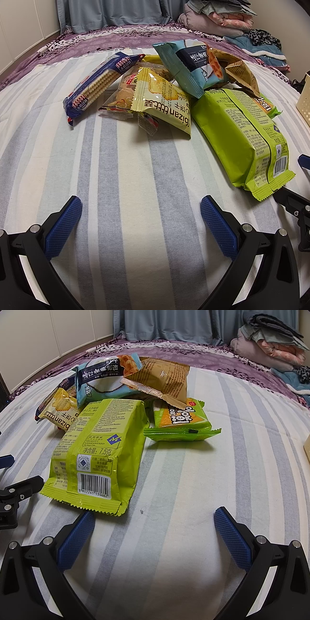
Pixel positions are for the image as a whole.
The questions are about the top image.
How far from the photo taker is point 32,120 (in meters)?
0.159

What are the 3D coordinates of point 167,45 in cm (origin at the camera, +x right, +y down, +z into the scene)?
(1.7, -11.4, 12.2)

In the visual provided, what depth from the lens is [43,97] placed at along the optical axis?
194mm

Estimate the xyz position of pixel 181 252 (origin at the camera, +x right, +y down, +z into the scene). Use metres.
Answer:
(0.021, 0.071, 0.090)

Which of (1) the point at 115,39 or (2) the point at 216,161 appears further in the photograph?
(1) the point at 115,39

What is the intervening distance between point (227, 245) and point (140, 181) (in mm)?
85

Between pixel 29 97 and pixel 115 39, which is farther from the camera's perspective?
pixel 115 39

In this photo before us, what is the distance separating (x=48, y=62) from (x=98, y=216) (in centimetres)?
81.3

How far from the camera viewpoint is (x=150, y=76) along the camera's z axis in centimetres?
12.9

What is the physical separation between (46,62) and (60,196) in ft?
2.636

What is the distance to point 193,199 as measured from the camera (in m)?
0.115

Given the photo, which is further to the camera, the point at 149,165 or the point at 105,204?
the point at 149,165

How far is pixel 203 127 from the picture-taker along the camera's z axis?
150 millimetres

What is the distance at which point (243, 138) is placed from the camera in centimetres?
10.7

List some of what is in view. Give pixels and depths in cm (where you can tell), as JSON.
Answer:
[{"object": "purple patterned blanket", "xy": [117, 38], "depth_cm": 64.8}, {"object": "clear cracker sachet", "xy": [122, 100]}]

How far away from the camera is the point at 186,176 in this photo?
0.416 feet

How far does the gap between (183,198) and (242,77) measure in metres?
0.178

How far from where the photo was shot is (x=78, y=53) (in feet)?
1.719
